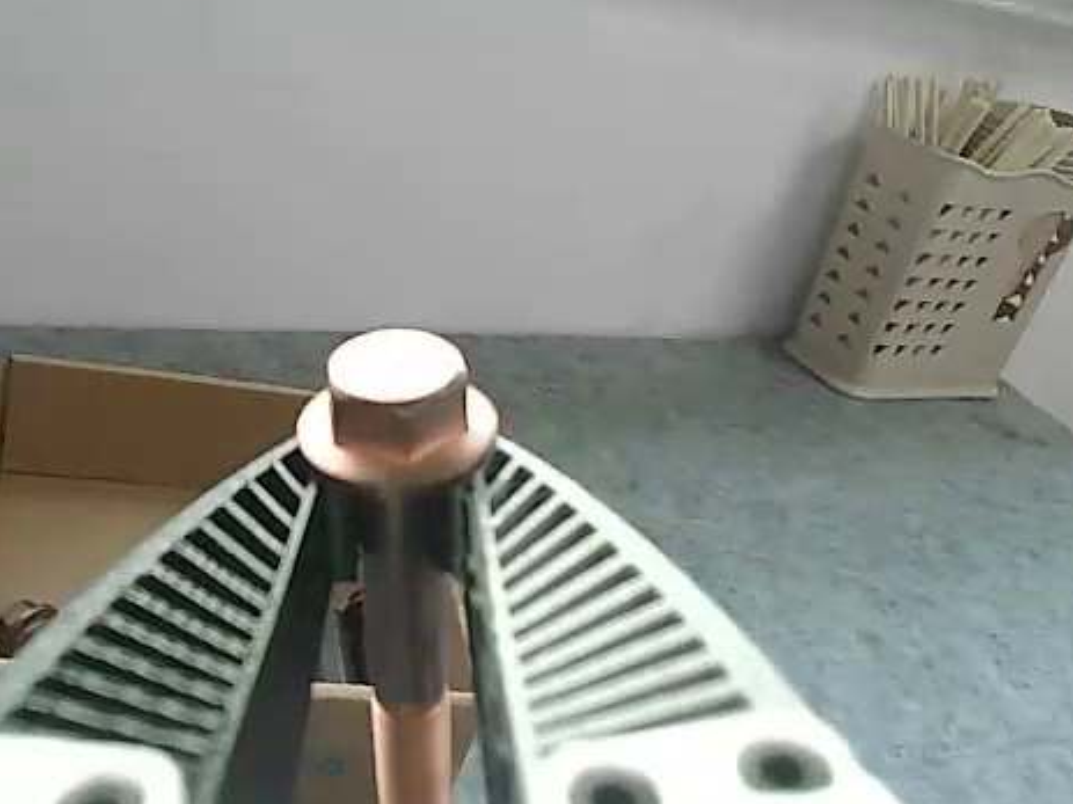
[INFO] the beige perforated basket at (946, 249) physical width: 14 cm.
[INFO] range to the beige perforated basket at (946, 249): 61 cm.
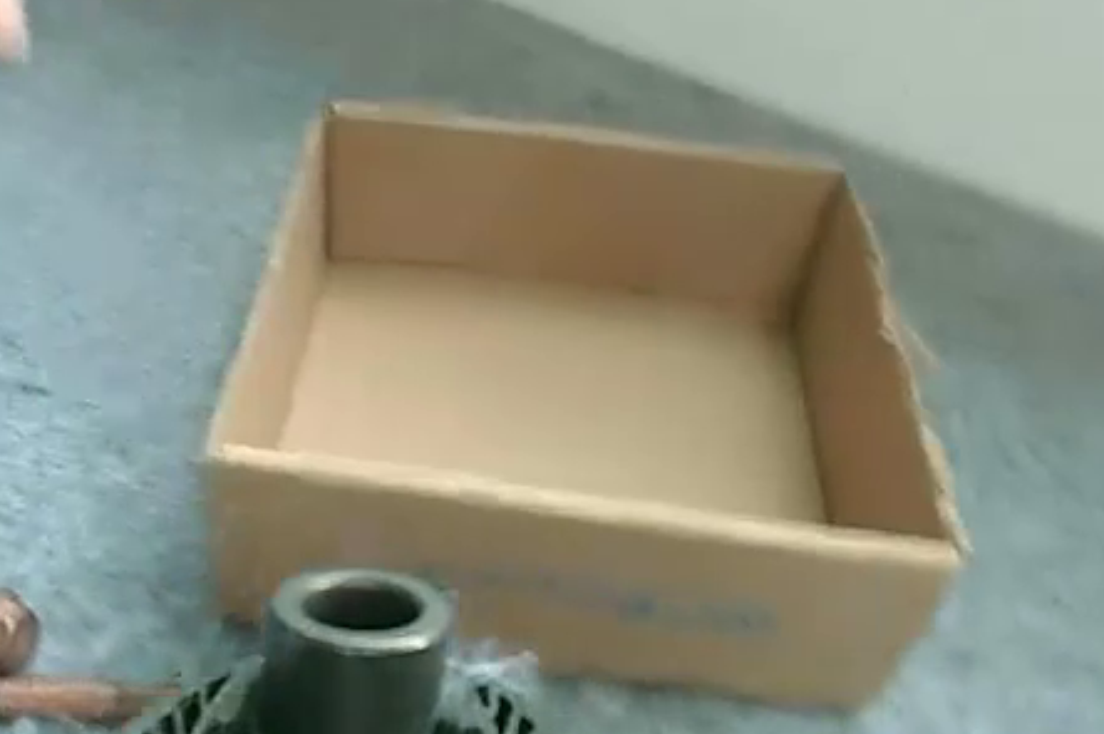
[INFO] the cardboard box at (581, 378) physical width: 16 cm.
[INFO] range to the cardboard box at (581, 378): 33 cm.
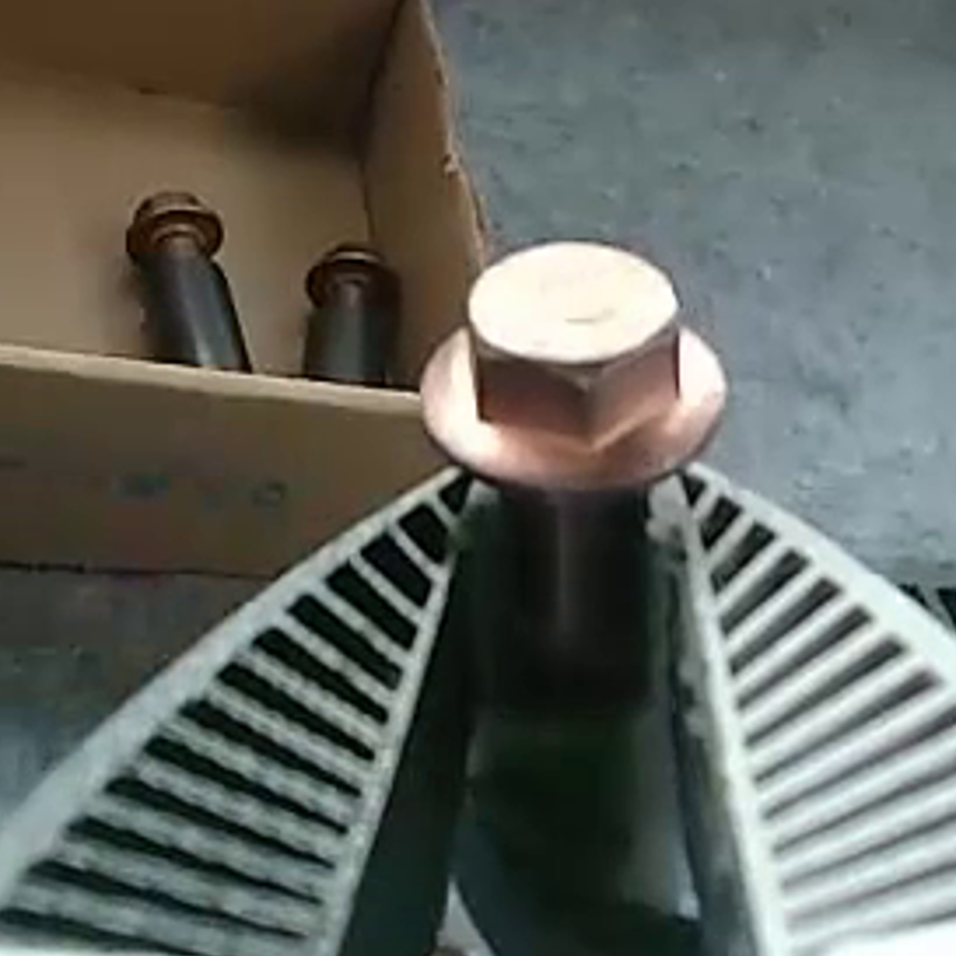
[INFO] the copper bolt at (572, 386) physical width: 2 cm.
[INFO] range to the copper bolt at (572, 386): 10 cm.
